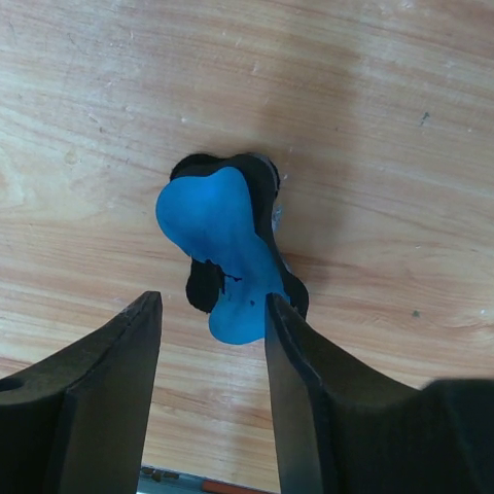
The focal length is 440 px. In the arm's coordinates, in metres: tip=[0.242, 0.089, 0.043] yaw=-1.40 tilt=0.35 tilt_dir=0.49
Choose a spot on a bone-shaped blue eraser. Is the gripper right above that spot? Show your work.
Bone-shaped blue eraser: at (220, 232)
Spot straight below the gripper: (215, 291)
Offset right in the picture ~ 0.002 m
Offset up in the picture ~ 0.025 m
Picture right, in the arm's axes = (cos(yaw), sin(yaw)) = (cos(-1.40), sin(-1.40)) = (0.170, -0.985)
Picture up, in the arm's axes = (-sin(yaw), cos(yaw)) = (0.985, 0.170)
Move = offset right * picture right + offset up * picture up = 0.002 * (0.170, -0.985) + 0.025 * (0.985, 0.170) = (0.025, 0.002) m
Goal = tip + move = (0.242, 0.089) + (0.025, 0.002) = (0.267, 0.091) m
Distance to move = sqrt(0.025**2 + 0.002**2) = 0.025 m
Lined up (within 0.02 m)? 0.025 >= 0.02, so no
